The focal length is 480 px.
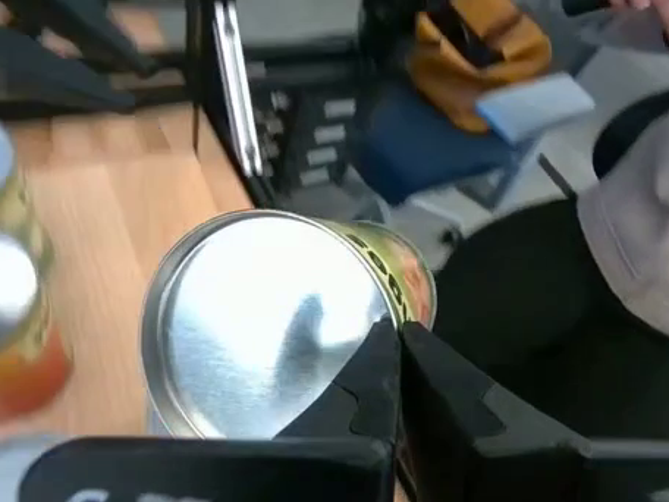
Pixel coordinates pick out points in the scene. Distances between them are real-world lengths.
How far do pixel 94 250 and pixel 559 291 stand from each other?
58.7 cm

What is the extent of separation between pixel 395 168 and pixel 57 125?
0.656 m

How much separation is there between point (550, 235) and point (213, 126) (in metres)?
0.516

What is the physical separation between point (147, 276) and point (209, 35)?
0.250 metres

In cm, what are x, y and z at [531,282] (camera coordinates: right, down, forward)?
(28.2, 4.5, 66.6)

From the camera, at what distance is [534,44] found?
1.003 metres

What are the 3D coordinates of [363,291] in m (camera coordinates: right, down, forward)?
(0.007, 0.010, 0.117)

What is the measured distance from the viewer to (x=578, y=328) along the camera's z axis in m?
0.656

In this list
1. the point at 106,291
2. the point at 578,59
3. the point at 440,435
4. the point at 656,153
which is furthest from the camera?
the point at 578,59

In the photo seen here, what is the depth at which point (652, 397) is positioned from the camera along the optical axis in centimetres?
59.2

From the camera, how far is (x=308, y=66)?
1.933ft

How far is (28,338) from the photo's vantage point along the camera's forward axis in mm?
227

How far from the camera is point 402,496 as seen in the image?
1.165ft

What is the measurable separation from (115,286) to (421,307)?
0.872 ft

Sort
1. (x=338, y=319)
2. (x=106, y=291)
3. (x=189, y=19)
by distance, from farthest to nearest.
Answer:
(x=189, y=19), (x=106, y=291), (x=338, y=319)

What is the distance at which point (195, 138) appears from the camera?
19.42 inches

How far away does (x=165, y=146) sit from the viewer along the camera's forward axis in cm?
47.7

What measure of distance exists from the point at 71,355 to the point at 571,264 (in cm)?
63.9

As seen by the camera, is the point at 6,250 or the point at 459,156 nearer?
the point at 6,250

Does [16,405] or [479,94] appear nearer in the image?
[16,405]

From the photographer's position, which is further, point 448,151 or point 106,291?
point 448,151

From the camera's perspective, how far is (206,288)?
124mm

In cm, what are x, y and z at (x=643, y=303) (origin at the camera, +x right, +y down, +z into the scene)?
(43.0, 7.3, 64.1)
